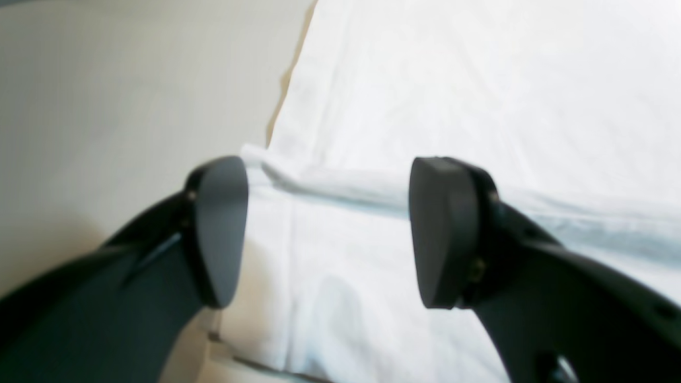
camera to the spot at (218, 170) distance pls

9.4 centimeters.

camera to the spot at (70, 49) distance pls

26.2 centimeters.

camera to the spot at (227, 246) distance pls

9.7 centimeters.

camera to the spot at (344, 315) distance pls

16.2 centimeters.

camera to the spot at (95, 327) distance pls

5.9 centimeters.

